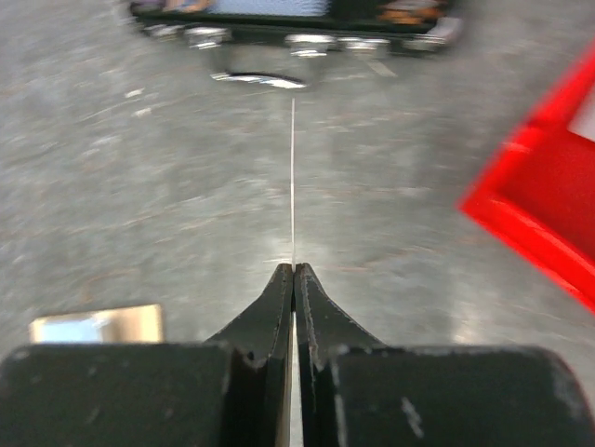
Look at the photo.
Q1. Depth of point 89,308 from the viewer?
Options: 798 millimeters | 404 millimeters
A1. 404 millimeters

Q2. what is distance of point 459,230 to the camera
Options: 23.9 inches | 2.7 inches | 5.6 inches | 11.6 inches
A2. 11.6 inches

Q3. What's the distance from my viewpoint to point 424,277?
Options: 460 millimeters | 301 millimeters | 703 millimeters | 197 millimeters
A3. 301 millimeters

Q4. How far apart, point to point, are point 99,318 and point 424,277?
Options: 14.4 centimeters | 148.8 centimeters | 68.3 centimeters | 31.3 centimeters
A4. 31.3 centimeters

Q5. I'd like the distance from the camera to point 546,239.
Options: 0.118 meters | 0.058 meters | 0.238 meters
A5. 0.238 meters

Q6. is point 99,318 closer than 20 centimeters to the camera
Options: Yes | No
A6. No

